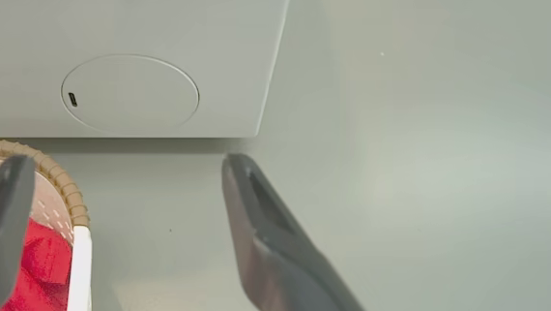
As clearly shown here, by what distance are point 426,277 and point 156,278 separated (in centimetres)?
21.7

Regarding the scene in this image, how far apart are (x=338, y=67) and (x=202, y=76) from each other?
0.737 ft

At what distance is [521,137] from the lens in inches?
20.84

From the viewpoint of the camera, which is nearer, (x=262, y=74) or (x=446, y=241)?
(x=262, y=74)

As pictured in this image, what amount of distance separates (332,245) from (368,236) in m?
0.033

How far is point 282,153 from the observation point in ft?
1.564

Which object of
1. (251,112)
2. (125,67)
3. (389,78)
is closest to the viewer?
(125,67)

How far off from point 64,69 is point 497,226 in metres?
0.385

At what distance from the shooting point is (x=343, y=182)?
0.468 m

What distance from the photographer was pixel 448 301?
41.6 centimetres

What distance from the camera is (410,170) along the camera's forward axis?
0.487 metres

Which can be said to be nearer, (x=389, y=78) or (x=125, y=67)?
(x=125, y=67)

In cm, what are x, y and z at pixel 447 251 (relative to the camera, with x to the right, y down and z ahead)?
(13.7, 7.9, 44.2)

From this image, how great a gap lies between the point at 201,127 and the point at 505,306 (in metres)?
0.276

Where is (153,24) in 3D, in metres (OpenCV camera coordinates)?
(-0.082, -0.091, 0.320)

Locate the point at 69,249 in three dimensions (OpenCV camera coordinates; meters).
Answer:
(-0.138, 0.064, 0.303)

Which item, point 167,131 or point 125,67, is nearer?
point 125,67

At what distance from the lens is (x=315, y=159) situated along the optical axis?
478 mm

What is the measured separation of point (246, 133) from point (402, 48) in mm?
239

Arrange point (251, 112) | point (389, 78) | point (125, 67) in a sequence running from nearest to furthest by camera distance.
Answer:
point (125, 67)
point (251, 112)
point (389, 78)

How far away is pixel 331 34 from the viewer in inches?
23.09

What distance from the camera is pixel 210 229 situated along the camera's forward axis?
41.7cm

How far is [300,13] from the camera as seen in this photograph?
60.1 centimetres
